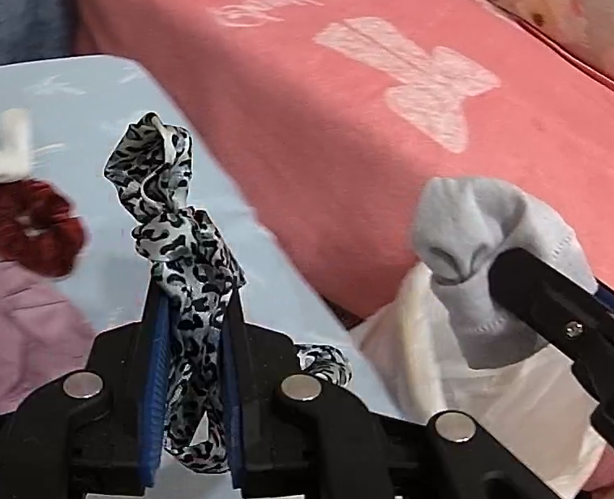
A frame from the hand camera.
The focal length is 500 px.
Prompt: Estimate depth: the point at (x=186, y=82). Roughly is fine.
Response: The camera is 0.57 m from the point at (x=186, y=82).

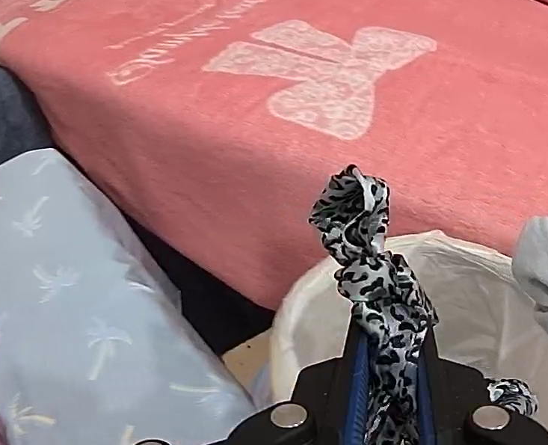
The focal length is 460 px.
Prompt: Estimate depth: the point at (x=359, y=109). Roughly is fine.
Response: The camera is 0.45 m from the point at (x=359, y=109).

